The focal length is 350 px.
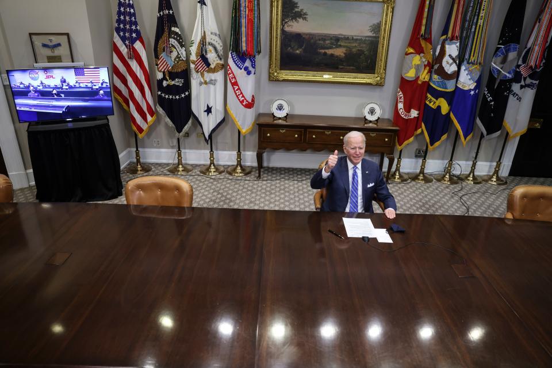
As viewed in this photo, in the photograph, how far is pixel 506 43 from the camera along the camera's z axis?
177 inches

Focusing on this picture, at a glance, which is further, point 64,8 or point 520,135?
point 520,135

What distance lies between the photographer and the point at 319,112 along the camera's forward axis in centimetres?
517

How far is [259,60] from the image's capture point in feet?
16.1

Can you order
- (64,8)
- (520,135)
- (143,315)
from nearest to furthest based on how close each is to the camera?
(143,315) < (64,8) < (520,135)

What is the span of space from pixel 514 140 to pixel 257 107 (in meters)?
3.95

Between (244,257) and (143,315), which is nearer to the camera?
(143,315)

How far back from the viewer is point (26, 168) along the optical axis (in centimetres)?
452

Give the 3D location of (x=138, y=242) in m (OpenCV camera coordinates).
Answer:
(-0.74, 0.31, 1.86)

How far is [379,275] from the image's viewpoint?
5.46 feet

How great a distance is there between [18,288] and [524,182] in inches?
243

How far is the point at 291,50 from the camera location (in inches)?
191

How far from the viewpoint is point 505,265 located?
1.80 metres

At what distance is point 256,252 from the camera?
1798 mm

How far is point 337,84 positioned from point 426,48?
4.07 ft

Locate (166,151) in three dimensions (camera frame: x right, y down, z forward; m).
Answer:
(-1.72, -0.51, 5.45)

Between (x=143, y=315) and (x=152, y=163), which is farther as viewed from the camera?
(x=152, y=163)

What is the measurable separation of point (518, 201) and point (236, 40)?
11.9 feet

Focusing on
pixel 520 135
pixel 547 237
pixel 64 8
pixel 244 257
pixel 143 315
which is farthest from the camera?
pixel 520 135

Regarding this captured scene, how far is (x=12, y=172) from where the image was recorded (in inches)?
173

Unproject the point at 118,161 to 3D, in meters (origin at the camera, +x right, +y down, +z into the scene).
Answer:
(-1.93, -0.28, 4.25)

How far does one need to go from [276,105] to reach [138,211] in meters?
3.03

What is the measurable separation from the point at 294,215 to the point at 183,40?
11.4 feet
